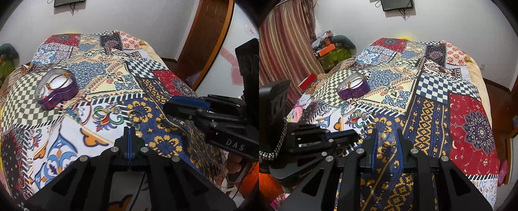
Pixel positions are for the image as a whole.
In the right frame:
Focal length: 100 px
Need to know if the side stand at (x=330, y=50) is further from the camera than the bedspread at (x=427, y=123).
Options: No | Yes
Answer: Yes
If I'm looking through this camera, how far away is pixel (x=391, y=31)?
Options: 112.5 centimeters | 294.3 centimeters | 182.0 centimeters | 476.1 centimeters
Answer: 112.5 centimeters
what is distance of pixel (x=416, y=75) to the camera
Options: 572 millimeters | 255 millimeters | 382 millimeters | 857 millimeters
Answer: 255 millimeters
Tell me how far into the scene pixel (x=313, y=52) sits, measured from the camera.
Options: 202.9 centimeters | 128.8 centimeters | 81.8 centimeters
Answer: 128.8 centimeters
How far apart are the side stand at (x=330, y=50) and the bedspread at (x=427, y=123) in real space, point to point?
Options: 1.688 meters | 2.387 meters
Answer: 1.688 meters
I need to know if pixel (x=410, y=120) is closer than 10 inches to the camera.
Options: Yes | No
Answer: Yes
